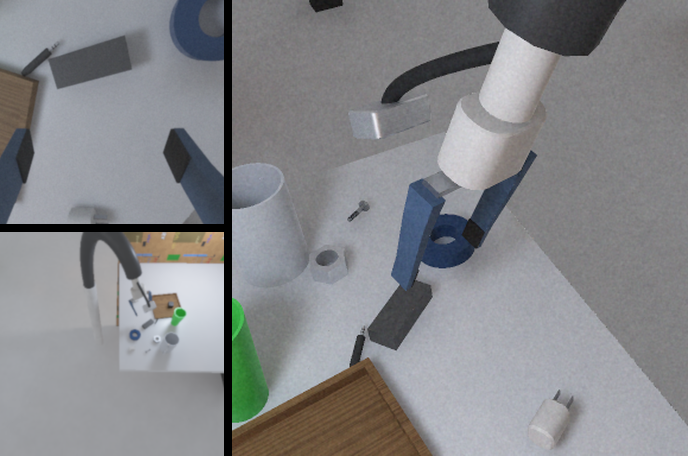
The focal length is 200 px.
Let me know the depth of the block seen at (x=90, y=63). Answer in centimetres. 18.3 centimetres
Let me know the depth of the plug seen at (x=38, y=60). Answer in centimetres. 19.7 centimetres
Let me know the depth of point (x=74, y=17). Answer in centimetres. 19.3 centimetres
